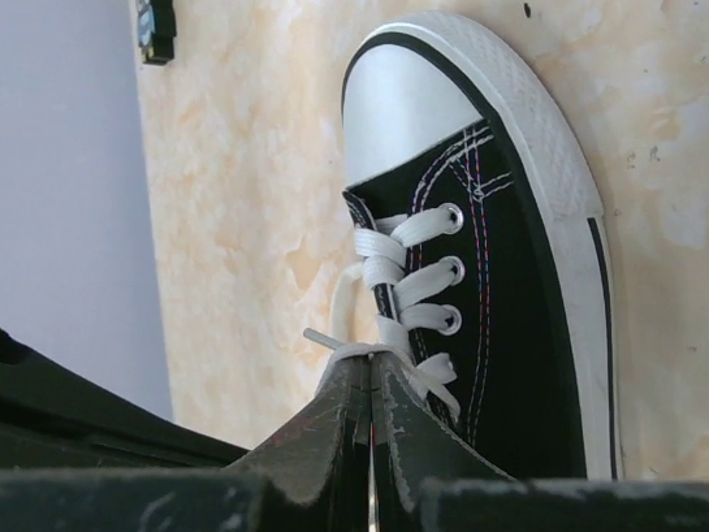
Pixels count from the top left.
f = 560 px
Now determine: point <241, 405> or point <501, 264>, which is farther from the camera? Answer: My answer is point <241, 405>.
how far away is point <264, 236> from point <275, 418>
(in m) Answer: Just about 0.123 m.
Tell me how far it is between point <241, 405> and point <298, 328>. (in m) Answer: Just about 0.126 m.
